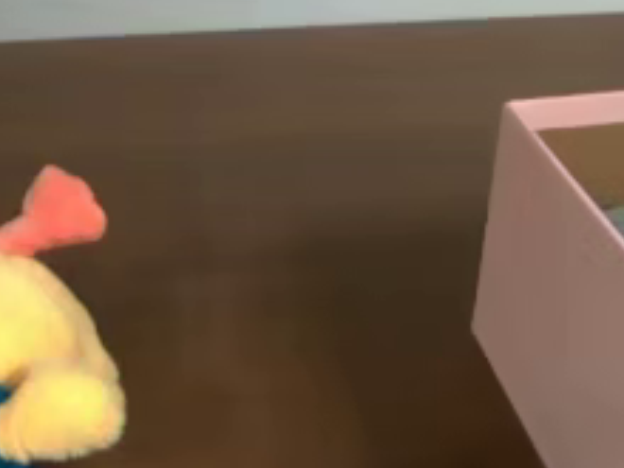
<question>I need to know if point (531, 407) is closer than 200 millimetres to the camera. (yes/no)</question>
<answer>No.</answer>
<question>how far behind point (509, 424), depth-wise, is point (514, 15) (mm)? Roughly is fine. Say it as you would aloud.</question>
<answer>Three hundred eighteen millimetres.</answer>
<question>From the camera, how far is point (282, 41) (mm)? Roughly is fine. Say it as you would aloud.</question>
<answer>Six hundred eight millimetres.</answer>
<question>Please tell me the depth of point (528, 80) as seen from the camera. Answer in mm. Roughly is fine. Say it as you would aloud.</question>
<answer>Five hundred sixty-four millimetres.</answer>
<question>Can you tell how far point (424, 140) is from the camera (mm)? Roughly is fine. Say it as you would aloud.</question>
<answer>Five hundred one millimetres.</answer>
